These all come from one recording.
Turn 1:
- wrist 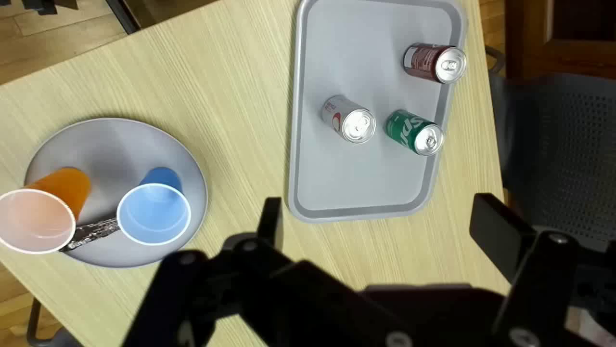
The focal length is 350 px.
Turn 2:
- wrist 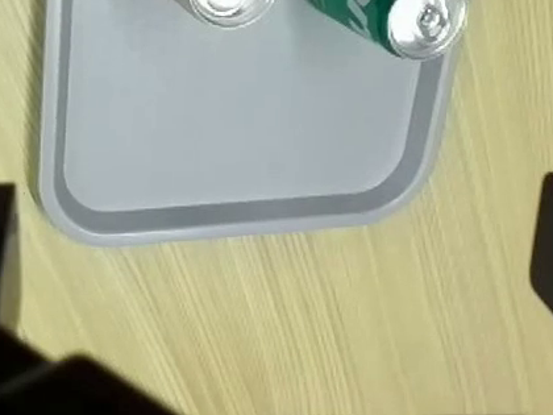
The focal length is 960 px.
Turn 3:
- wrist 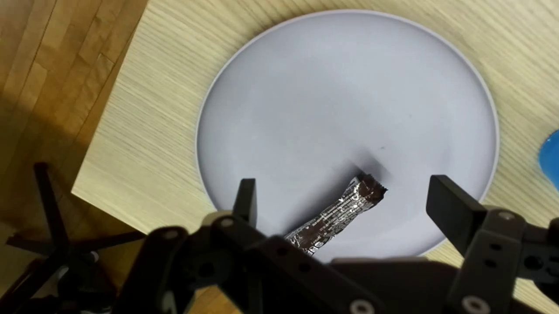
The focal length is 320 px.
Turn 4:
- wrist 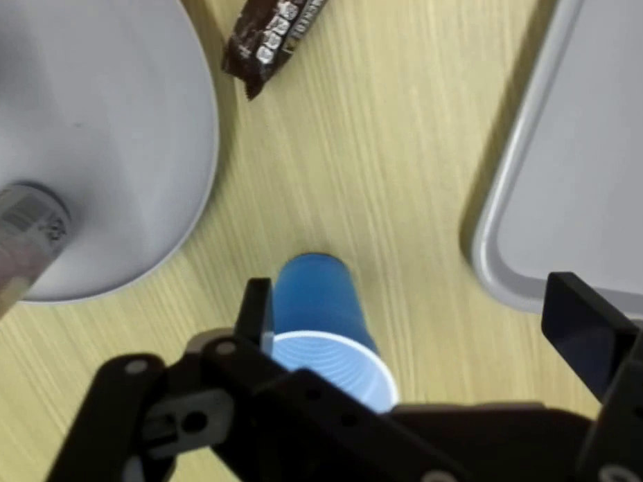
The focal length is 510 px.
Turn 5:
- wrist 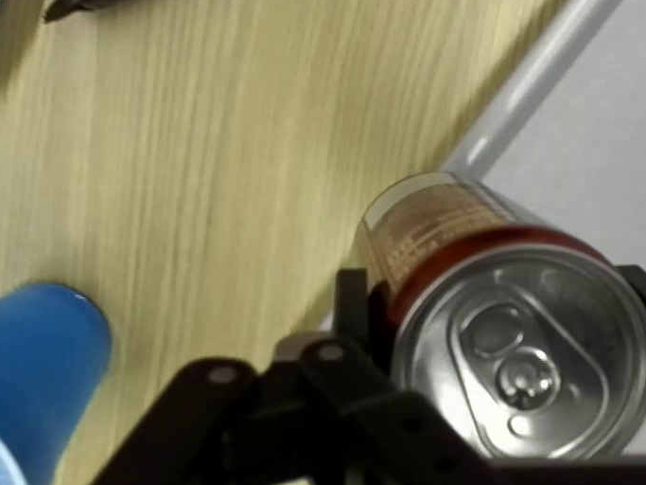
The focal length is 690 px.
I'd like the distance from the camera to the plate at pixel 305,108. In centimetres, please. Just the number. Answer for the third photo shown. 28.1
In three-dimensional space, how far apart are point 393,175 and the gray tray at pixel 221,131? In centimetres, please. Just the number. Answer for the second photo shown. 15.0
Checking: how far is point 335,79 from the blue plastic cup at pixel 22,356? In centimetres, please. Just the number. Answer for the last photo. 16.0
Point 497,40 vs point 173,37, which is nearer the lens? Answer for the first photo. point 173,37
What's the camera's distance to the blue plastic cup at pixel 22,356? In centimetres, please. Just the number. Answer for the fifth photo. 25.3
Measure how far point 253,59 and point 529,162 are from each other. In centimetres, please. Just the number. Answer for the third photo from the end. 25.7
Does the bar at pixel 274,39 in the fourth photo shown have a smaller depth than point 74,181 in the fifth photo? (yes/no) Yes
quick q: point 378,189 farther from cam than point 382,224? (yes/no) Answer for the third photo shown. No
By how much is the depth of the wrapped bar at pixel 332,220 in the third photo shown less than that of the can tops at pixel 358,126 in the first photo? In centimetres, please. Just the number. 22.7
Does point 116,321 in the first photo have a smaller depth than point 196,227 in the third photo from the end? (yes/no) No
